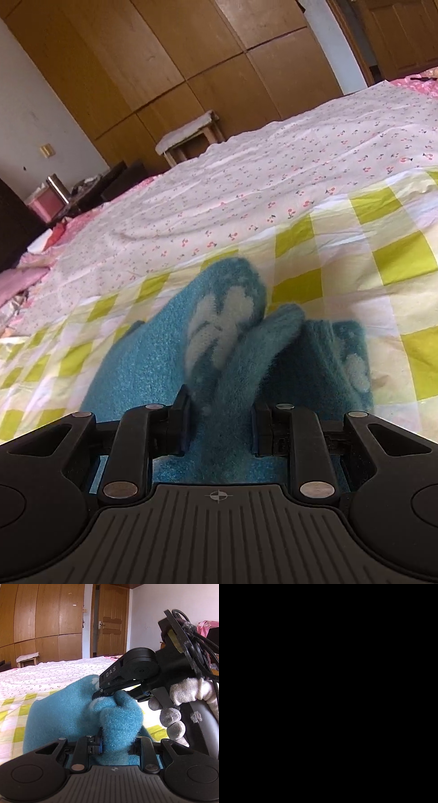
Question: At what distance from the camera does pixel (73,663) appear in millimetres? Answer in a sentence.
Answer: The range from the camera to pixel (73,663) is 892 mm.

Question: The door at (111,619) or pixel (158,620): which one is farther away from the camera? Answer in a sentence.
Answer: In this photo, of the door at (111,619) and pixel (158,620), the more distant one is the door at (111,619).

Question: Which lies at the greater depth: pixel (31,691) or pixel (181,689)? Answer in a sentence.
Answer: From the camera's viewpoint, the farther of pixel (31,691) and pixel (181,689) is pixel (31,691).

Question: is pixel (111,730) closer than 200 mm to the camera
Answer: Yes

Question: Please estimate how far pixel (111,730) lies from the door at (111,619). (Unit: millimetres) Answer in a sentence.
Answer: The estimated distance from the door at (111,619) to pixel (111,730) is 2897 mm.

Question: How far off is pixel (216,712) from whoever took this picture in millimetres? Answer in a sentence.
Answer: Pixel (216,712) appears at a camera distance of 91 mm.

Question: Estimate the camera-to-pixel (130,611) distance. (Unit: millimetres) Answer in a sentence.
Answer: Relative to the camera, pixel (130,611) sits at a depth of 2634 mm.

